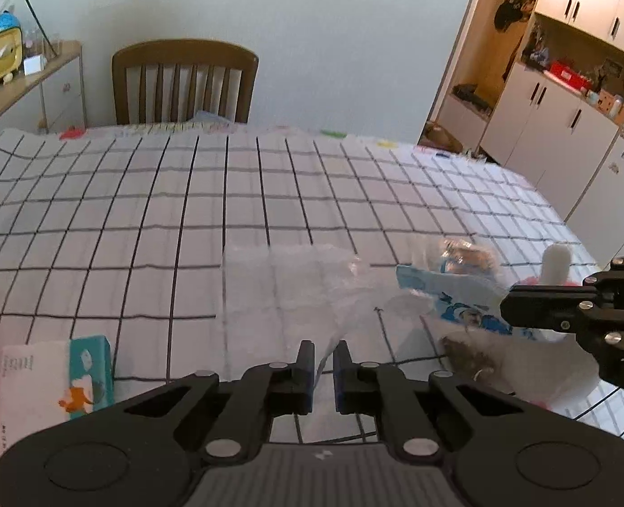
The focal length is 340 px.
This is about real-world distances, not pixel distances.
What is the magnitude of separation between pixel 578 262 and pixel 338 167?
1.262 ft

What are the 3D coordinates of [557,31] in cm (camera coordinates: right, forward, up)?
(176.7, 154.9, 166.4)

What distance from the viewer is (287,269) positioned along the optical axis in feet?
0.890

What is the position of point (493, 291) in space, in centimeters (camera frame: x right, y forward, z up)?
(9.3, 15.4, -1.9)

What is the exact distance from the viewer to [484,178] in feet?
1.623

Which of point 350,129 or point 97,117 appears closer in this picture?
point 97,117

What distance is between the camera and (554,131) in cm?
169.4

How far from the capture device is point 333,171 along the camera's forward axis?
39.5cm

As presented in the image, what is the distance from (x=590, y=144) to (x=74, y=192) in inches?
91.99

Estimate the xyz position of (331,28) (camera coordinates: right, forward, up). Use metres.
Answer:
(0.056, 0.921, 0.738)

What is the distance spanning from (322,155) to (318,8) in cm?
79.0

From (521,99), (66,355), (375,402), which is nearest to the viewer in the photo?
(375,402)

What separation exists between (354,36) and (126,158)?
938 mm

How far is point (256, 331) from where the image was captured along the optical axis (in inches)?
8.84

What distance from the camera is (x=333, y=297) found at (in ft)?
0.848

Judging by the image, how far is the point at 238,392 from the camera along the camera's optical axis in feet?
0.277

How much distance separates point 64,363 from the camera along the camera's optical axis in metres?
0.152

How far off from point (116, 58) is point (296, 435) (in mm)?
1041

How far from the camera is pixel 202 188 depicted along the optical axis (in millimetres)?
326

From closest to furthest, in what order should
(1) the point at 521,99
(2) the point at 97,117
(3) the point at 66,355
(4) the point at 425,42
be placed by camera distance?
(3) the point at 66,355, (2) the point at 97,117, (4) the point at 425,42, (1) the point at 521,99

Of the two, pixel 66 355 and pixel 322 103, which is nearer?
pixel 66 355

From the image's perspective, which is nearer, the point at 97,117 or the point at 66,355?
the point at 66,355

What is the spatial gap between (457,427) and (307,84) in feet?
3.832
